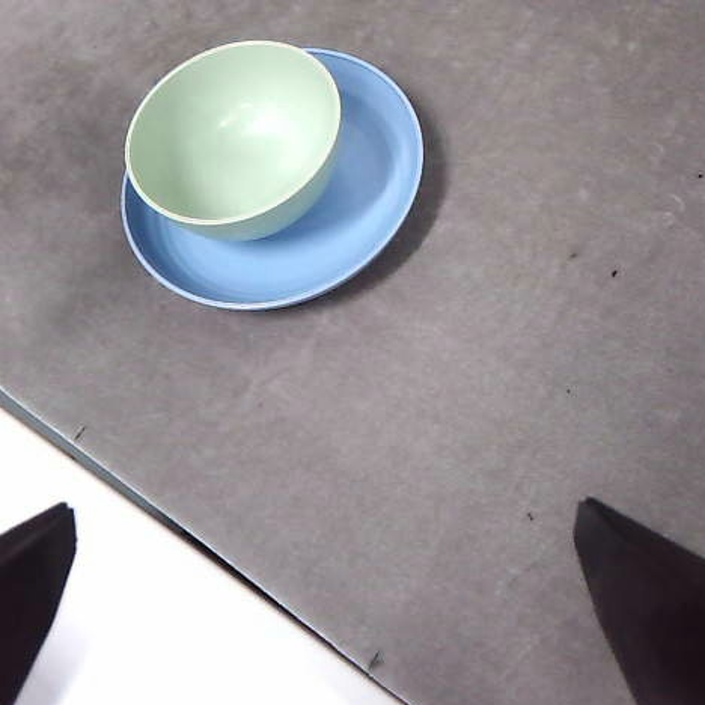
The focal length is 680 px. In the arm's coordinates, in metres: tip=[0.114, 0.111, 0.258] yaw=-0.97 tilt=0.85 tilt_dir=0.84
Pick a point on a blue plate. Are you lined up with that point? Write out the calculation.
Blue plate: pixel (288, 267)
Where the gripper would land, going straight down: (449, 626)
Gap right in the picture ≈ -0.084 m
Gap up in the picture ≈ 0.209 m
Picture right, in the arm's axes = (cos(yaw), sin(yaw)) = (cos(-0.97), sin(-0.97)) = (0.565, -0.825)
Picture up, in the arm's axes = (-sin(yaw), cos(yaw)) = (0.825, 0.565)
Move = gap right × picture right + gap up × picture up = -0.084 × (0.565, -0.825) + 0.209 × (0.825, 0.565) = (0.125, 0.187) m
Goal = tip + move = (0.114, 0.111) + (0.125, 0.187) = (0.239, 0.298) m
Distance to move = √(0.125² + 0.187²) = 0.225 m
Lined up (within 0.02 m)? 0.225 ≥ 0.02, so no
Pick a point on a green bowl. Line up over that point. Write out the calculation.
Green bowl: pixel (231, 139)
Where the gripper would land, going straight down: (449, 626)
Gap right in the picture ≈ -0.126 m
Gap up in the picture ≈ 0.313 m
Picture right, in the arm's axes = (cos(yaw), sin(yaw)) = (cos(-0.97), sin(-0.97)) = (0.565, -0.825)
Picture up, in the arm's axes = (-sin(yaw), cos(yaw)) = (0.825, 0.565)
Move = gap right × picture right + gap up × picture up = -0.126 × (0.565, -0.825) + 0.313 × (0.825, 0.565) = (0.187, 0.281) m
Goal = tip + move = (0.114, 0.111) + (0.187, 0.281) = (0.301, 0.392) m
Distance to move = √(0.187² + 0.281²) = 0.338 m
Lined up already (within 0.02 m)? 0.338 ≥ 0.02, so no
